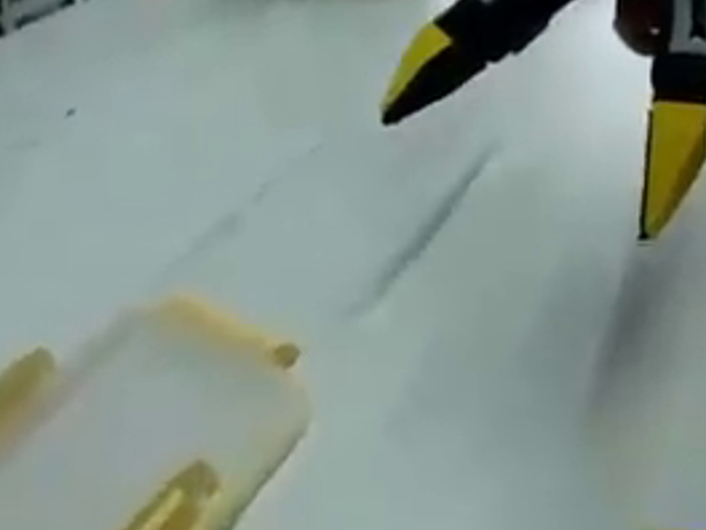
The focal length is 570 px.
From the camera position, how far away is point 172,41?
0.63 m

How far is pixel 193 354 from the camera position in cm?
24.2

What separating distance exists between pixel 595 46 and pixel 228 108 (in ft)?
1.32

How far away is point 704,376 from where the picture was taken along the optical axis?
21.6cm

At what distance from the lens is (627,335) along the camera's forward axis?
23.9 centimetres

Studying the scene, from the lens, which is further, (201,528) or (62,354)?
(62,354)

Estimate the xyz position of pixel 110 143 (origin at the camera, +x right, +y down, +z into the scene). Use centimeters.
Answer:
(-19.3, -9.9, 42.0)

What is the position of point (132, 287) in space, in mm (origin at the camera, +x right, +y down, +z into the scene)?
(-115, 11, 281)

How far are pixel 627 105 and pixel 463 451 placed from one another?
0.37 m

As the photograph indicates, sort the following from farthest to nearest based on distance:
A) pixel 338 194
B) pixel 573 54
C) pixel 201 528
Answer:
1. pixel 573 54
2. pixel 338 194
3. pixel 201 528

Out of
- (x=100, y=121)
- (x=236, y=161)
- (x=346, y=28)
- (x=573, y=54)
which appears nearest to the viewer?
(x=236, y=161)

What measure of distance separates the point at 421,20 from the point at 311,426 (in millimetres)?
547

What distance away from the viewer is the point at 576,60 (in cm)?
51.8

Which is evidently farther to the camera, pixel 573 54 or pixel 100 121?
pixel 573 54

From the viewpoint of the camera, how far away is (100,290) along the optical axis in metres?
0.28

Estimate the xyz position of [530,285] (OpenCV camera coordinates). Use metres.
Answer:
(0.087, 0.009, 0.269)

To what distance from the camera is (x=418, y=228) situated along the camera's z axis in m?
0.31

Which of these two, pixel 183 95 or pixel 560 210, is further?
pixel 183 95

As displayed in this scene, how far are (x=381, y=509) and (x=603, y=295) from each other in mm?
153

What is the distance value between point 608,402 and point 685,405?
1.46 inches

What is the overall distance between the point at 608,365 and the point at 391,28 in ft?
1.60

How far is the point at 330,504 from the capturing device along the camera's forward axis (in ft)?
0.61

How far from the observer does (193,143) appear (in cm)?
40.5
